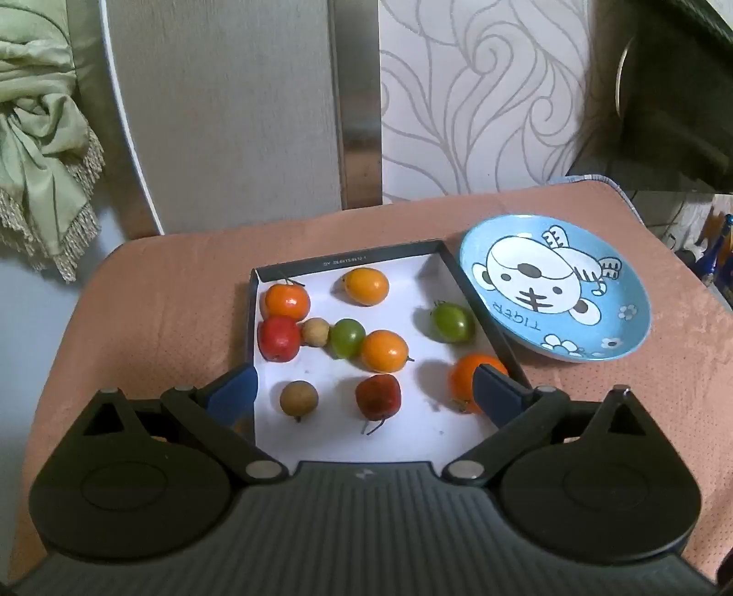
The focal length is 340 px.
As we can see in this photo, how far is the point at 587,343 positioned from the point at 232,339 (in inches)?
11.91

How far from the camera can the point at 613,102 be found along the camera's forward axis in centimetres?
47.2

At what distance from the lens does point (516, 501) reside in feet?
0.16

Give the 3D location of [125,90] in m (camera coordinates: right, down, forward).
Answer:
(-0.295, -0.243, 0.288)

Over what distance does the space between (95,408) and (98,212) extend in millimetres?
447

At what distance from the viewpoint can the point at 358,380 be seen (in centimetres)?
23.9

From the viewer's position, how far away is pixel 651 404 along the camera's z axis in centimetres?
19.9

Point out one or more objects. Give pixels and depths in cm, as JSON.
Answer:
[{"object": "green fruit", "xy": [451, 322], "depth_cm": 25.0}, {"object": "blue tiger plate", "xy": [637, 321], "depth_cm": 24.1}, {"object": "orange", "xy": [462, 378], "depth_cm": 20.2}, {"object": "dark red fruit", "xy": [378, 396], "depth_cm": 20.2}, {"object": "pink-covered table", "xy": [174, 284], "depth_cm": 32.7}]

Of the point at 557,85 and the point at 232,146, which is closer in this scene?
the point at 232,146

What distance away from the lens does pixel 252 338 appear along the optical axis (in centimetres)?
23.4

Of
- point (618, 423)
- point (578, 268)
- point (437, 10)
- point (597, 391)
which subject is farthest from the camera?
point (437, 10)

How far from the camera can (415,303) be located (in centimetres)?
29.3

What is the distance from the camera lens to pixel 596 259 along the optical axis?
1.026 ft

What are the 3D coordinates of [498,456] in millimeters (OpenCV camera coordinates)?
(28, 36, 64)

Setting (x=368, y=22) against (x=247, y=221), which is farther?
(x=247, y=221)

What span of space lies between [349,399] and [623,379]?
22.7 centimetres

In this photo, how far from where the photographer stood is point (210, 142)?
0.37 metres

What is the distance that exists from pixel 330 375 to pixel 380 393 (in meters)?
0.05
